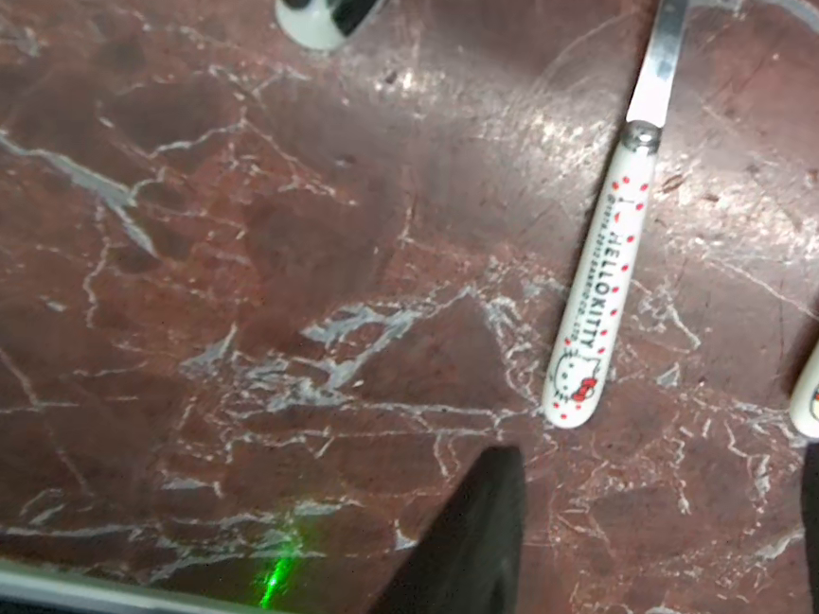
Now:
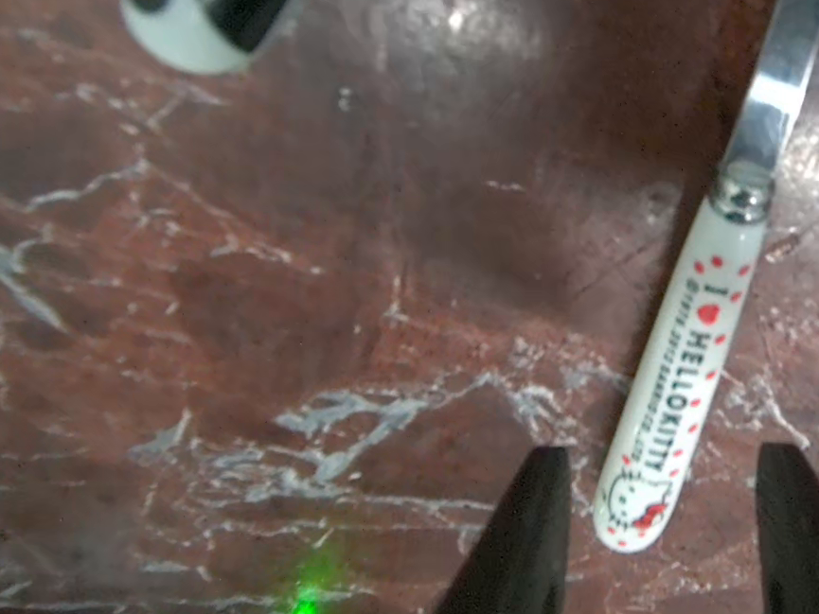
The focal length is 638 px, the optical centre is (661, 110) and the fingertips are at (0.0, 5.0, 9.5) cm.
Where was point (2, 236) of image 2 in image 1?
[127, 177]
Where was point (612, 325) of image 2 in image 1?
[558, 244]
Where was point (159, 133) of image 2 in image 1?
[259, 99]
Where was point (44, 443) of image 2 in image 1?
[113, 358]
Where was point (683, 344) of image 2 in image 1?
[606, 243]
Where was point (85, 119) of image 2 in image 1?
[209, 89]
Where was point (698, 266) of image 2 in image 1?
[614, 185]
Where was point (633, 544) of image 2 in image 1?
[572, 418]
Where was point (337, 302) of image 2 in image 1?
[364, 228]
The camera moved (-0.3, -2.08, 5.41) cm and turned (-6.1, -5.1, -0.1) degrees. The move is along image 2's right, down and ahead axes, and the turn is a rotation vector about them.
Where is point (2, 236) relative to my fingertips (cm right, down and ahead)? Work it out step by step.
Match in image 1: (127, 177)
Lens distortion: small
Without the rotation = (127, 177) rotated by (6.1, 5.1, 0.1) degrees = (219, 106)
Shift in x = 219 - 2 = 217 px
Pixels from centre = 219 - 661 = -442 px
Depth = (focal length * move right - pixels from centre * move ahead) / shift = (638 * (-0.3) - (-442) * 5.41) / 217 = (-191.4 - (-2391.22)) / 217 = 2199.82 / 217 = 10.1 cm
Right of the camera = (x - centre x) * depth / focal length = (2 - 661) * 10.1 / 638 = -10.4 cm
Down from the camera = (y - centre y) * depth / focal length = (236 - 110) * 10.1 / 638 = 2.0 cm
From the fingertips = (right, down, depth) - fingertips = (-10.4, 2.0, 10.1) - (0.0, 5.0, 9.5) = (-10.4, -3.0, 0.6) cm
Between the fingers? no
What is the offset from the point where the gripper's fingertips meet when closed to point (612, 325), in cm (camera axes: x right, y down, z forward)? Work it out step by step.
Match in image 1: (558, 244)
Lens distortion: small
Without the rotation = (558, 244) rotated by (6.1, 5.1, 0.1) degrees = (617, 173)
Shift in y = 173 - 325 = -152 px
Pixels from centre = 173 - 110 = 63 px
Depth = (focal length * move down - pixels from centre * move ahead) / shift = (638 * (-2.08) - 63 * 5.41) / (-152) = (-1327.04 - 340.83) / (-152) = -1667.87 / (-152) = 11.0 cm
Right of the camera ~ -0.9 cm
Down from the camera ~ 3.5 cm
From the fingertips = (right, down, depth) - fingertips = (-0.9, 3.5, 11.0) - (0.0, 5.0, 9.5) = (-0.9, -1.5, 1.5) cm
Between the fingers? no
